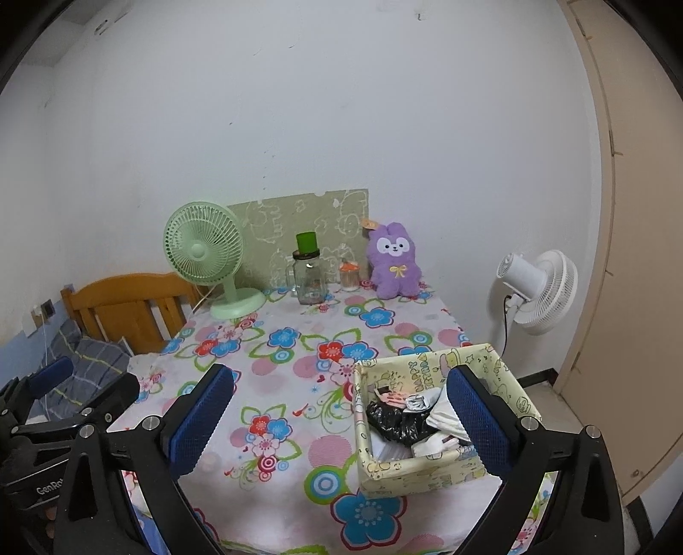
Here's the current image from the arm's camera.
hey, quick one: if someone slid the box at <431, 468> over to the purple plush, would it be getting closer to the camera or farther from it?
farther
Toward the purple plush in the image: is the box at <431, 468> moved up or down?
up
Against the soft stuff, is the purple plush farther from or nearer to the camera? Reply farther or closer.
farther
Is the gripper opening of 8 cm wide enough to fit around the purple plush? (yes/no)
no
